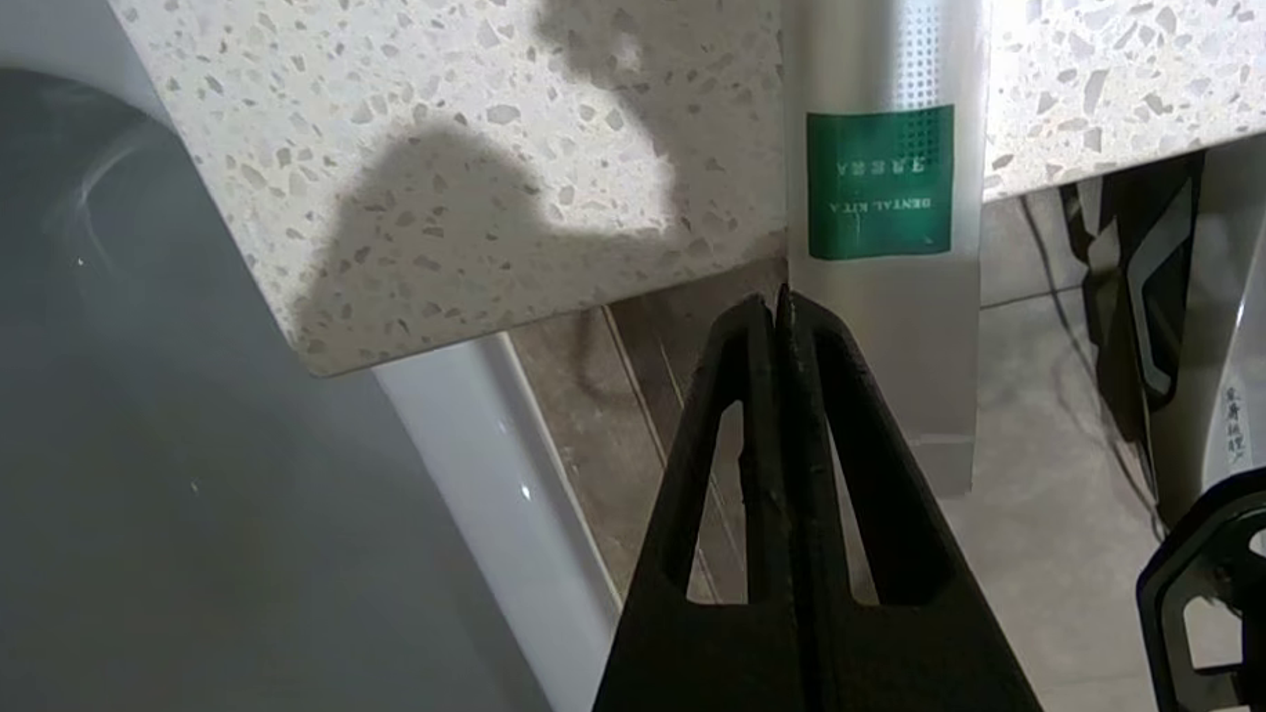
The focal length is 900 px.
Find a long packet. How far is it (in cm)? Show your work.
Position in the image: (886, 159)
Endpoints: (788, 179), (983, 177)
Size in pixels = sqrt((983 - 788)^2 + (179 - 177)^2) = 195 px
Physical size: about 3.7 cm
Distance = focal length * physical size / size in pixels = 900 * 3.7 / 195 = 17.1 cm
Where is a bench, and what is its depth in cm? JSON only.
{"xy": [437, 71], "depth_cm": 18.6}
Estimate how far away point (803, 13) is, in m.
0.161
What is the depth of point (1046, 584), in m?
1.258
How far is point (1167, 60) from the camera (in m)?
0.164
